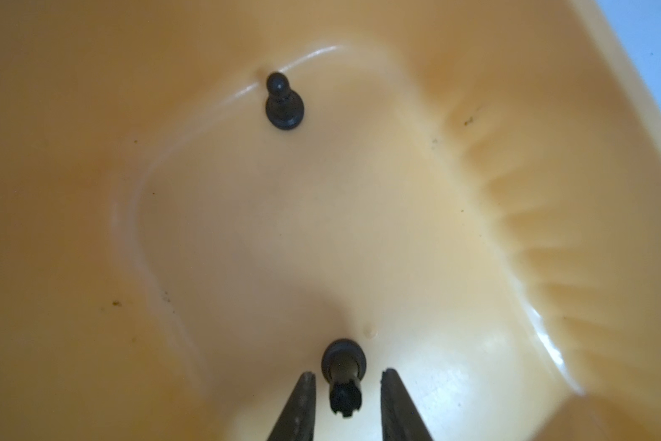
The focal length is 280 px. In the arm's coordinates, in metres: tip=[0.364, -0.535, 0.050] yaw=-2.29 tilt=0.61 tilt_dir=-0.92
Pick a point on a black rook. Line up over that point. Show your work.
Black rook: pixel (344, 386)
Going straight down, the gripper lands at: (348, 391)
Offset right in the image ≈ -0.002 m
Offset up in the image ≈ 0.002 m
Image right, in the arm's axes = (cos(yaw), sin(yaw)) = (cos(-2.29), sin(-2.29)) = (-0.659, -0.752)
Image up, in the arm's axes = (-sin(yaw), cos(yaw)) = (0.752, -0.659)
Move = offset right × image right + offset up × image up = -0.002 × (-0.659, -0.752) + 0.002 × (0.752, -0.659) = (0.003, 0.000) m
New position = tip + move = (0.364, -0.535) + (0.003, 0.000) = (0.367, -0.535) m
Distance to move = √(0.003² + 0.000²) = 0.003 m
Lined up to begin with (within 0.02 m)? 0.003 < 0.02, so yes
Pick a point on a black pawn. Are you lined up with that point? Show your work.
Black pawn: pixel (283, 102)
Going straight down, the gripper lands at: (348, 391)
Offset right in the image ≈ -0.024 m
Offset up in the image ≈ 0.099 m
Image right, in the arm's axes = (cos(yaw), sin(yaw)) = (cos(-2.29), sin(-2.29)) = (-0.659, -0.752)
Image up, in the arm's axes = (-sin(yaw), cos(yaw)) = (0.752, -0.659)
Move = offset right × image right + offset up × image up = -0.024 × (-0.659, -0.752) + 0.099 × (0.752, -0.659) = (0.090, -0.047) m
New position = tip + move = (0.364, -0.535) + (0.090, -0.047) = (0.454, -0.582) m
Distance to move = √(0.090² + (-0.047)²) = 0.102 m
Lined up (within 0.02 m)? 0.102 ≥ 0.02, so no
